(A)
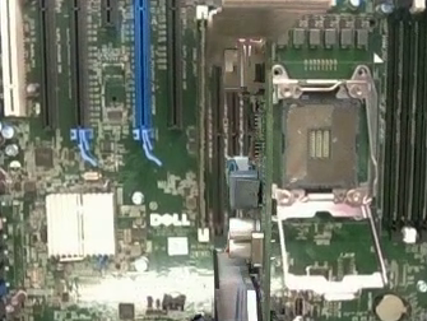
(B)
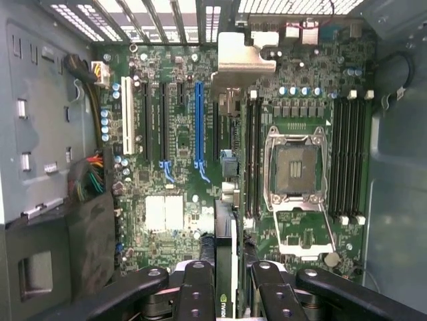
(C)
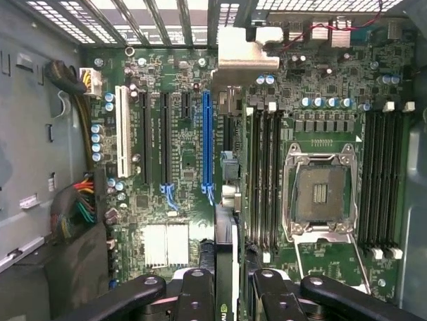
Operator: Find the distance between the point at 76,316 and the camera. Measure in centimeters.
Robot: Roughly 7.7 cm.
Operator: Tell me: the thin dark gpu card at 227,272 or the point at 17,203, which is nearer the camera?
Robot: the thin dark gpu card at 227,272
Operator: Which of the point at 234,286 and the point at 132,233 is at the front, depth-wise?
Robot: It looks like the point at 234,286 is nearer.
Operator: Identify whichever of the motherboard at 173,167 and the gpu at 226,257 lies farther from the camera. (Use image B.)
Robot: The motherboard is the farther one.
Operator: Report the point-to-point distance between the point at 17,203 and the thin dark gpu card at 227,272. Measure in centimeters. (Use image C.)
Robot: Straight line: 14.6 cm.
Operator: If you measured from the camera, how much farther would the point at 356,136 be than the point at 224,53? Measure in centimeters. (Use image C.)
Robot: The point at 356,136 is 17.2 cm farther back.
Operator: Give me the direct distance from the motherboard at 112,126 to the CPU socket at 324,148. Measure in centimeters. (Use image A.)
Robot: roughly 14.0 cm
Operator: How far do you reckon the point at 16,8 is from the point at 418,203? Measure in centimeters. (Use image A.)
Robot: Estimated: 28.8 cm.
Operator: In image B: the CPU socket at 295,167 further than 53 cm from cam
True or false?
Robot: False.
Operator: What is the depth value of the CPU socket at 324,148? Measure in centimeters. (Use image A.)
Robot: Close to 33.3 cm.
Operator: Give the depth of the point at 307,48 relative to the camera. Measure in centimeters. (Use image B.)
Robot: Looks like 30.1 cm.
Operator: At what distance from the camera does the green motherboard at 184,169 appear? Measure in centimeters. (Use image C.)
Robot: Roughly 27.9 cm from the viewpoint.
